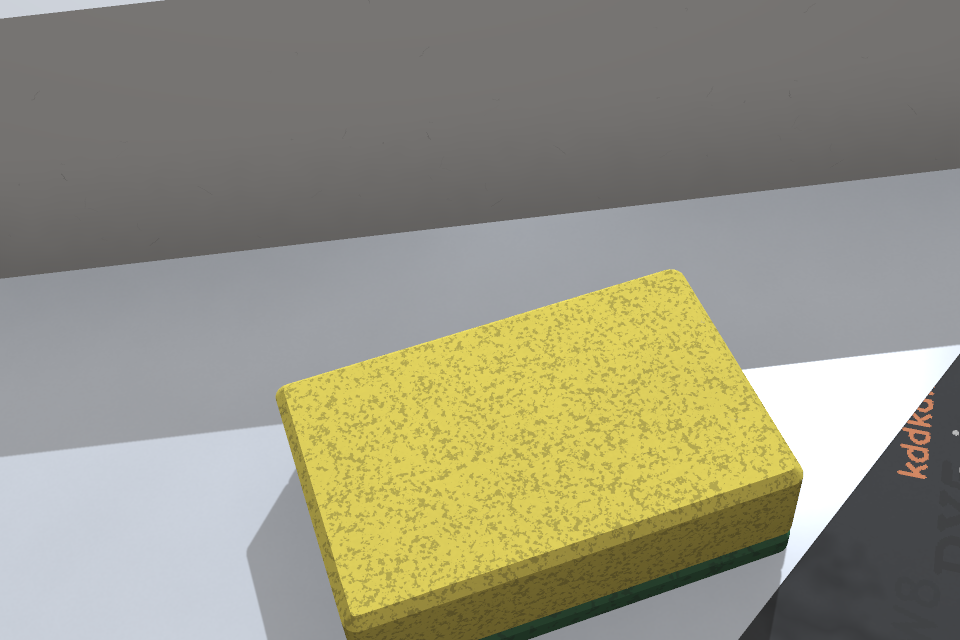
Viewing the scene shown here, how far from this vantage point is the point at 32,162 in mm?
289

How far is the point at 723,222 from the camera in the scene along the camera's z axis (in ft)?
1.026

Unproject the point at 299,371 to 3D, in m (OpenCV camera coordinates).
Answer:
(-0.041, 0.012, 0.291)

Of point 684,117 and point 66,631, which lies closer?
point 66,631

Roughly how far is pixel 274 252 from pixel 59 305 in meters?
0.054

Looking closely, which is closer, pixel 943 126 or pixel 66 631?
pixel 66 631

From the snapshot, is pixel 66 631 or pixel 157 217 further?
pixel 157 217

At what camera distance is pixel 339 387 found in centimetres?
25.2

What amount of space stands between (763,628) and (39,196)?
0.189 m

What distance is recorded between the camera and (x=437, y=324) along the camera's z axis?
0.975 ft

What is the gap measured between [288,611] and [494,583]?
0.051 metres

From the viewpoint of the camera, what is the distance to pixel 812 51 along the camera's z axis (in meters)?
0.287

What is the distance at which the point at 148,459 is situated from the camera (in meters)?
0.278

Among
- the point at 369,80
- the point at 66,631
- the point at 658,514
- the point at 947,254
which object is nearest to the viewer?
the point at 658,514

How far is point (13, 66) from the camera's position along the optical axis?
26.9 centimetres

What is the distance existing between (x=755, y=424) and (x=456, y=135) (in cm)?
10.2

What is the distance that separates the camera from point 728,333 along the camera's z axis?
29.0cm

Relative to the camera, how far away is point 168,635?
250 millimetres

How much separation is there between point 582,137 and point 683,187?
1.28 inches

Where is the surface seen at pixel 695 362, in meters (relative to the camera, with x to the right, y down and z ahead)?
(0.043, 0.008, 0.250)

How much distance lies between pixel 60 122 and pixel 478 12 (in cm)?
9.6

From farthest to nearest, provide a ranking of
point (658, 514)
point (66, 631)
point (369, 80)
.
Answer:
point (369, 80) → point (66, 631) → point (658, 514)

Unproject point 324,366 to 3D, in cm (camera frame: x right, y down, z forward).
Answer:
(-3.6, 1.1, 29.1)
